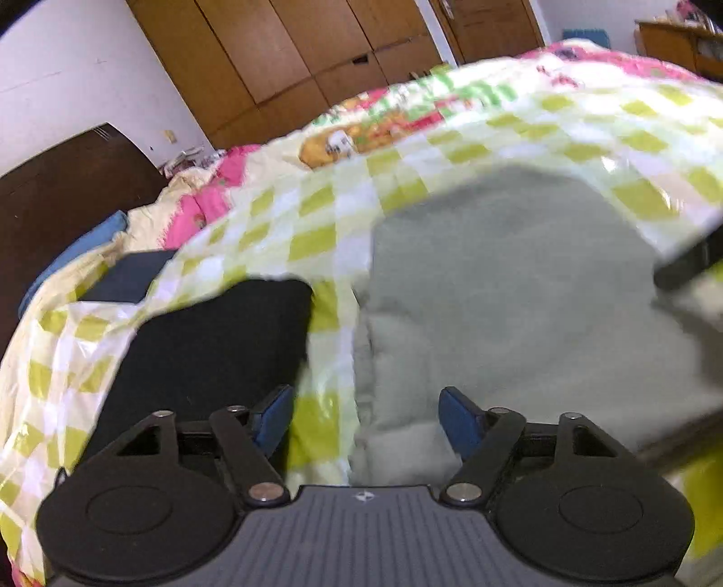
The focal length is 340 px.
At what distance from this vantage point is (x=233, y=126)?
1.911 meters

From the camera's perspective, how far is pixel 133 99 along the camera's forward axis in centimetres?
121.4

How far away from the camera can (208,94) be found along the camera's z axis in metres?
1.729

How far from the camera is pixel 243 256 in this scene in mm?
408

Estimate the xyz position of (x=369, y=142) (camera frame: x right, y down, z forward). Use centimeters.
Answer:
(1.0, -33.8, 60.7)

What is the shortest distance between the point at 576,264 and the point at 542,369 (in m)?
0.075

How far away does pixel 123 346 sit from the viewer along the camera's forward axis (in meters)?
0.365

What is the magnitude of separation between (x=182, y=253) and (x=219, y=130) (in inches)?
73.02

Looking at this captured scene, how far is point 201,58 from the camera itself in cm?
154.7

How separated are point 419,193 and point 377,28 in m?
2.050

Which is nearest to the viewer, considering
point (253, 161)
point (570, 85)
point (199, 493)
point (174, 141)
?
point (199, 493)

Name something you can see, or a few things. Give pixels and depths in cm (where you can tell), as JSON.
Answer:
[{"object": "blue pillow", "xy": [77, 253], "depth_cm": 55.7}, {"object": "folded black garment", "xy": [213, 343], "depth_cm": 24.2}, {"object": "dark headboard", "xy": [59, 190]}, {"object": "green-checked plastic sheet", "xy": [316, 217], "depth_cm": 40.0}]

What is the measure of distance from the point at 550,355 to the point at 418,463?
76 mm

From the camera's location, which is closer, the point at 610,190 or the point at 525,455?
the point at 525,455

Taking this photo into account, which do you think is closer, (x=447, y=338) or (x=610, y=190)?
(x=447, y=338)

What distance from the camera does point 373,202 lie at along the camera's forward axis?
1.196 ft

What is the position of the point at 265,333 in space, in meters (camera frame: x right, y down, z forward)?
(-0.071, 0.015, 0.236)

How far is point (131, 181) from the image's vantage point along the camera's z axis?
0.998m
